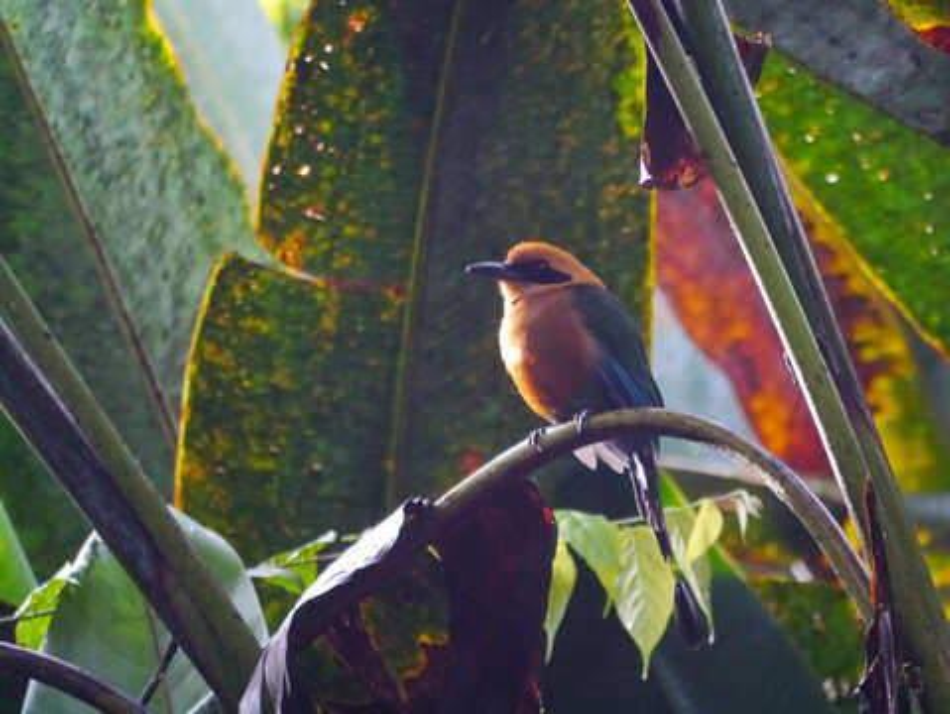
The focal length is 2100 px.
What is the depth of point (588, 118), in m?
2.116
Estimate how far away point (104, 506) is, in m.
1.491
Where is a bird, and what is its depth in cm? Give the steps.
Pixel: (582, 369)
Endpoints: (522, 242), (701, 635)
Size in pixels = √((701 − 522)² + (635 − 242)²) = 432 px
Actual size ≈ 40.9 cm
Distance from the camera = focal length × actual size / size in pixels = 2100 × 40.9 / 432 = 198.8 cm
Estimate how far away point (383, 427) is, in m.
2.150
